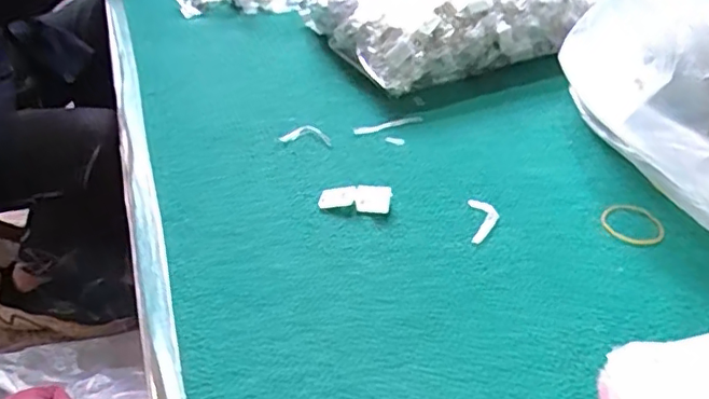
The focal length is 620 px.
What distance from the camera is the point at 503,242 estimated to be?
0.448 meters

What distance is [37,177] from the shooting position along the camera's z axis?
2.833ft

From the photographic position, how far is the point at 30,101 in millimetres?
979

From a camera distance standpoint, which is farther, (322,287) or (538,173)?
(538,173)

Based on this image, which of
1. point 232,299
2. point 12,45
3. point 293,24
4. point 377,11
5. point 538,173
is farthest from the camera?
point 12,45

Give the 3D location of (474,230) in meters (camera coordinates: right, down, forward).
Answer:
(0.090, 0.023, 0.460)

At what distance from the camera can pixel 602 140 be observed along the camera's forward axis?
21.21 inches

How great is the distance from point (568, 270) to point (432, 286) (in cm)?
9.5

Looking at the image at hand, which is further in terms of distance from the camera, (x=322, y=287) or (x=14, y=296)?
(x=14, y=296)

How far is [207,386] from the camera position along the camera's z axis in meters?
0.356

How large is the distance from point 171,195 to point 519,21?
15.25 inches

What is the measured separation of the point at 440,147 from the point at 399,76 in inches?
3.54

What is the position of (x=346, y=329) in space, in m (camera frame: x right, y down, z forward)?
(-0.005, 0.081, 0.386)

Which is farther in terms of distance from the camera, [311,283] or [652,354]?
[311,283]

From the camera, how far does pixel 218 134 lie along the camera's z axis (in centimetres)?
58.4

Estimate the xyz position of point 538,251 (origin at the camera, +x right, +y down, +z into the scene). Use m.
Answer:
(0.131, 0.037, 0.440)

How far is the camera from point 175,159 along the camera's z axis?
0.558 metres

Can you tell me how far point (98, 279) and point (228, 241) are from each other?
0.659 metres

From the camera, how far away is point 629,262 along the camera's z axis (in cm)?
42.5

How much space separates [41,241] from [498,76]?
743 mm

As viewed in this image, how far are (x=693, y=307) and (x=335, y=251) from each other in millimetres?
237

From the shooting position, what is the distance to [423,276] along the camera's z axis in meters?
0.424

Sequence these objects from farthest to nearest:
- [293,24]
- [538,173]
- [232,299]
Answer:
[293,24] > [538,173] > [232,299]
